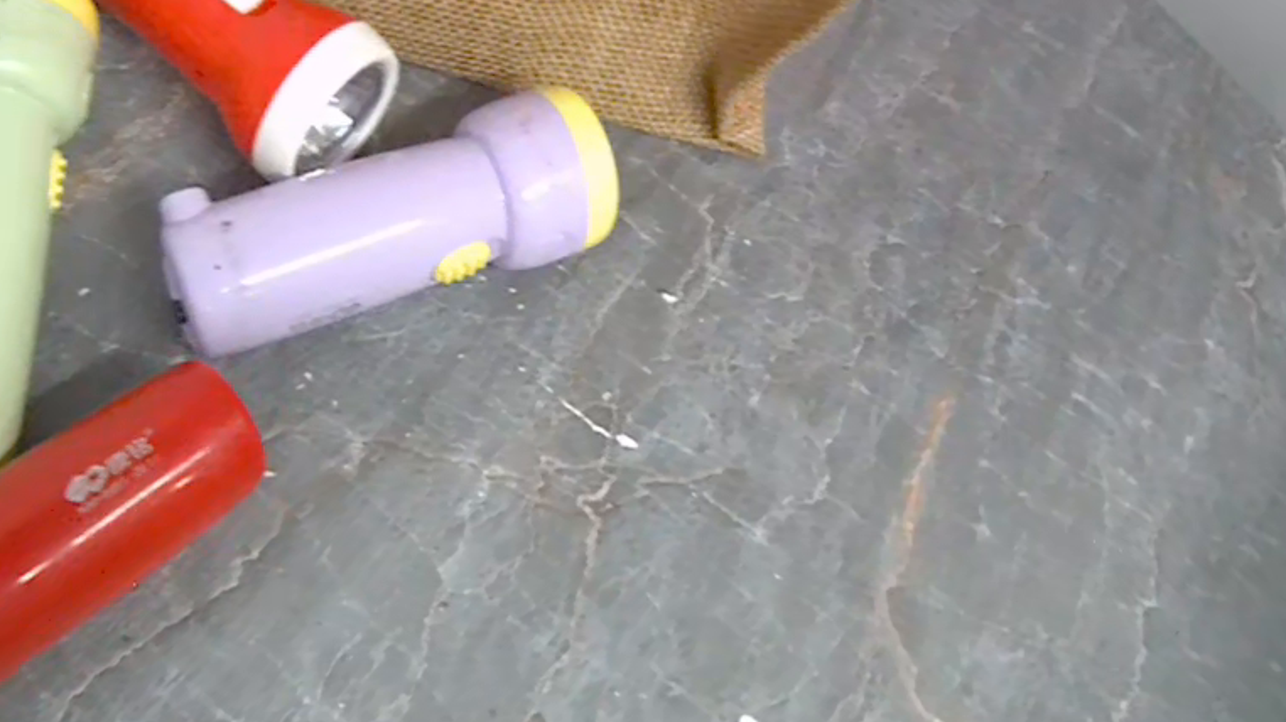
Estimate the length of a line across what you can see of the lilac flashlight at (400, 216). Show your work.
True size ≈ 12.1 cm
Opposite edges: (169, 283), (612, 155)
Size in the image = √((612 − 169)² + (283 − 155)²) = 461 px
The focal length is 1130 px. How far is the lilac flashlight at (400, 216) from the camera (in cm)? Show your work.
Depth = focal length × true size ÷ size in the image = 1130 × 12.1 ÷ 461 = 29.7 cm
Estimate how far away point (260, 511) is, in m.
0.289
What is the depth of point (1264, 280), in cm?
43.9
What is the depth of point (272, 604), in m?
0.281
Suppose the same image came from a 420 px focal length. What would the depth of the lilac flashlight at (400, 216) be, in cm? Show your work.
Depth = focal length × true size ÷ size in the image = 420 × 12.1 ÷ 461 = 11.0 cm
